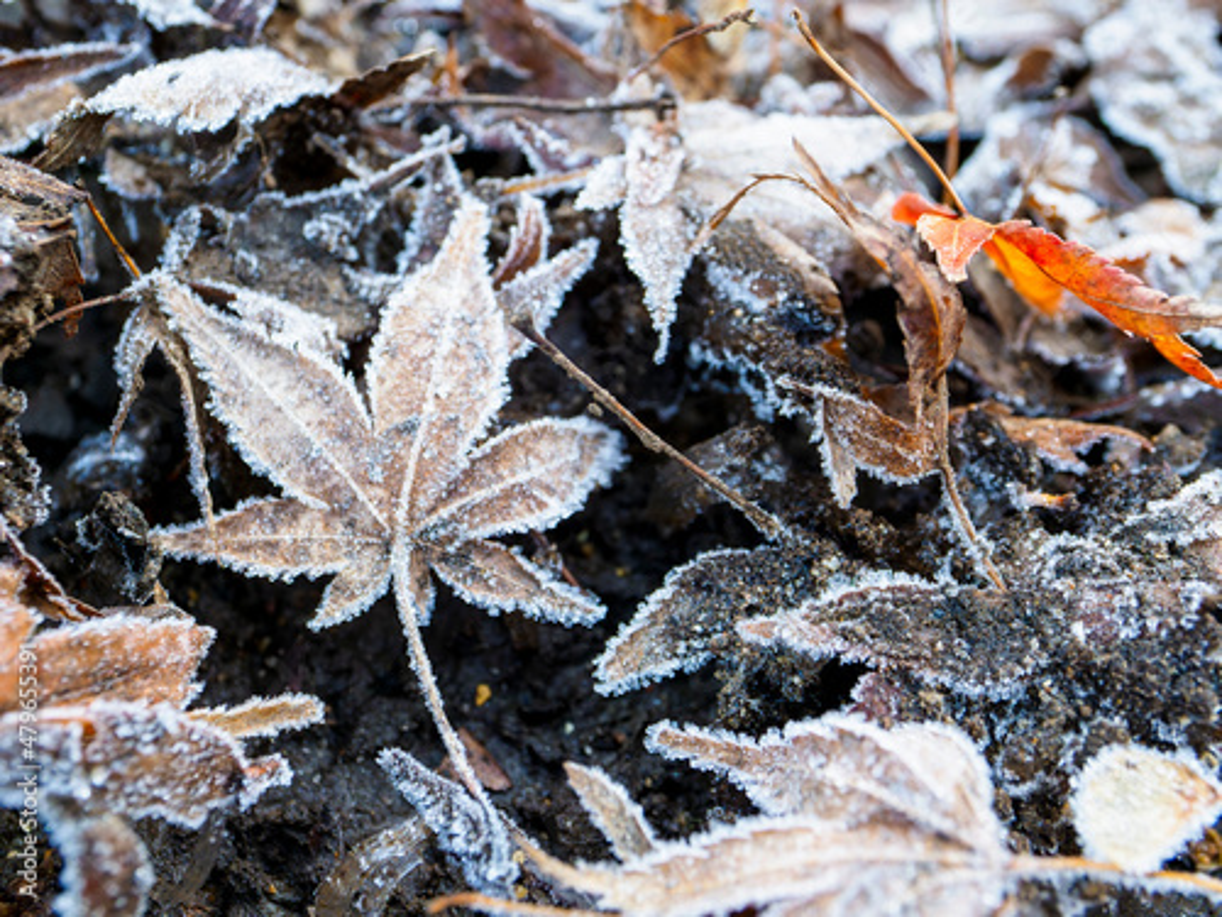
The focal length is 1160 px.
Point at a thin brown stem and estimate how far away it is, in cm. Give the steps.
Position in the image: (653, 438)
Edges: (514, 324), (778, 536)
Size in the image = √((778 − 514)² + (536 − 324)²) = 339 px
Physical size ≈ 3.5 cm
Depth = focal length × physical size ÷ size in the image = 1160 × 3.5 ÷ 339 = 12.0 cm
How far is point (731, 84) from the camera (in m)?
0.164
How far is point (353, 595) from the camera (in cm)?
11.3
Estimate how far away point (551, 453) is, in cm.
12.2
